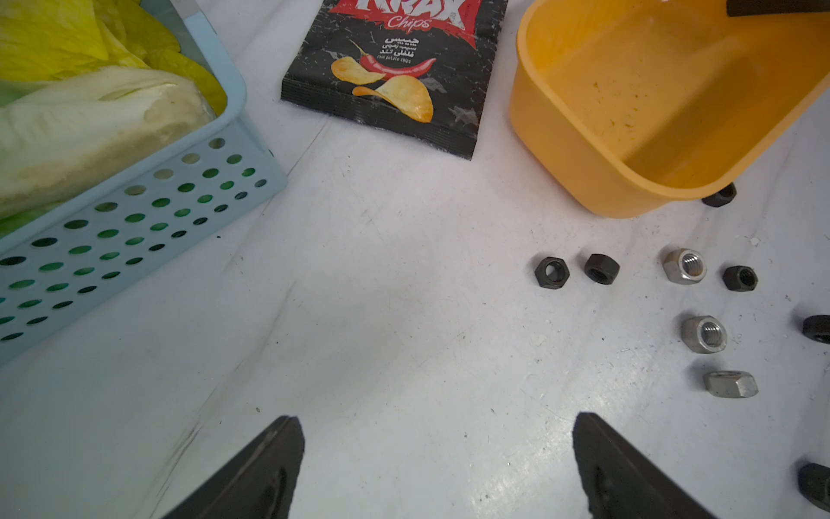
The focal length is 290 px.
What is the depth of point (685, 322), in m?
0.22
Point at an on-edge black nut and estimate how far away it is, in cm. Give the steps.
Pixel: (551, 280)
Edges: (537, 280), (567, 266)
Size in pixels = √((567 − 537)² + (280 − 266)²) = 33 px
True size ≈ 2.4 cm
Distance = focal length × true size ÷ size in pixels = 290 × 2.4 ÷ 33 = 21.1 cm
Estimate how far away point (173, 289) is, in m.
0.20
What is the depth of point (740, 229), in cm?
24.4
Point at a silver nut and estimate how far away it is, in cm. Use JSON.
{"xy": [727, 384], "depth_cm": 19.8}
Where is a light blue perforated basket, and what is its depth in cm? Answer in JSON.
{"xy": [93, 245], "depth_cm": 15.8}
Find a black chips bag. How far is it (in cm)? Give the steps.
Pixel: (393, 63)
Edges: (305, 38), (489, 79)
Size in pixels = √((489 − 305)² + (79 − 38)²) = 189 px
True size ≈ 15.5 cm
Distance = focal length × true size ÷ size in pixels = 290 × 15.5 ÷ 189 = 23.8 cm
